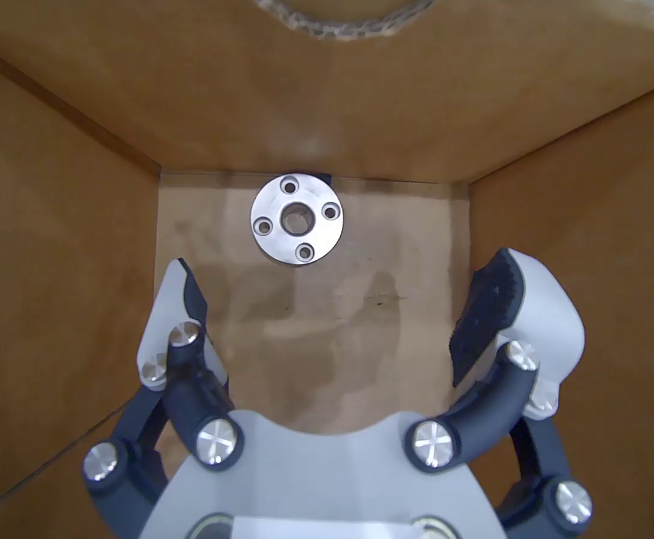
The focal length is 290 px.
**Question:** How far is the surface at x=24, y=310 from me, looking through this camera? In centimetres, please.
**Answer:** 9.7 centimetres

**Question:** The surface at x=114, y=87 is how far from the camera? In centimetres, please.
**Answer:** 9.7 centimetres

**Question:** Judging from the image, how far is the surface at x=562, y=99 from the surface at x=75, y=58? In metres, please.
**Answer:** 0.167 metres

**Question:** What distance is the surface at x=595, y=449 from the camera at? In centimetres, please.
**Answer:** 11.9 centimetres

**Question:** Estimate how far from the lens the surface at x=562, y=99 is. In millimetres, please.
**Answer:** 95 millimetres

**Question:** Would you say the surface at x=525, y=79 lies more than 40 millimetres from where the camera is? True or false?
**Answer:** True

